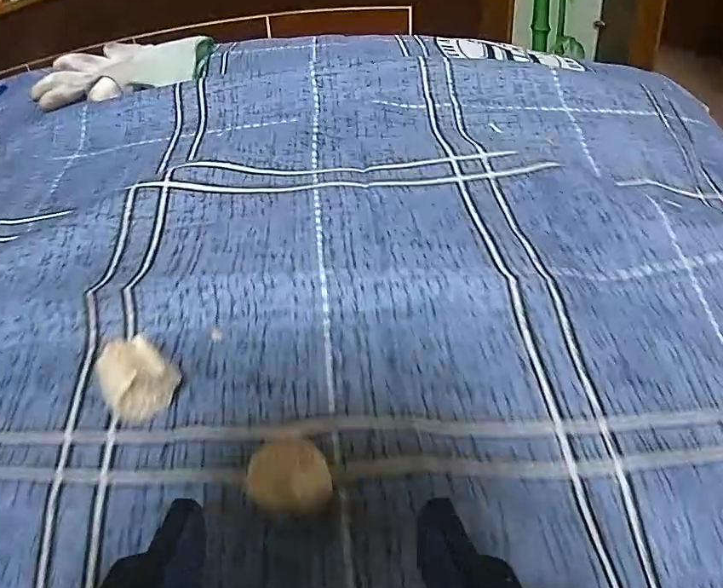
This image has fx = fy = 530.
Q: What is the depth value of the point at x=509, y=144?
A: ~27.3 cm.
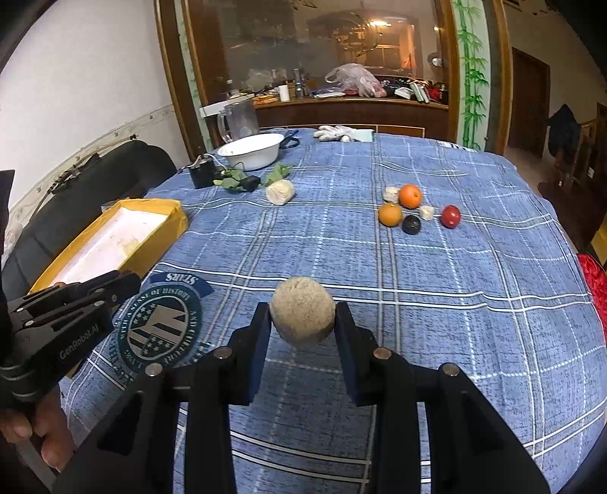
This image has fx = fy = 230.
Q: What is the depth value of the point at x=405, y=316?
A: ~19.0 cm.
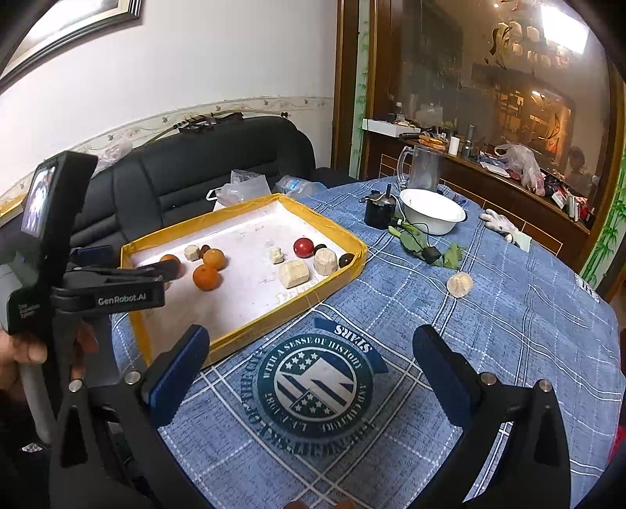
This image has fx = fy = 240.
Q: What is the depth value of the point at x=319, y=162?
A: ~160.8 cm.
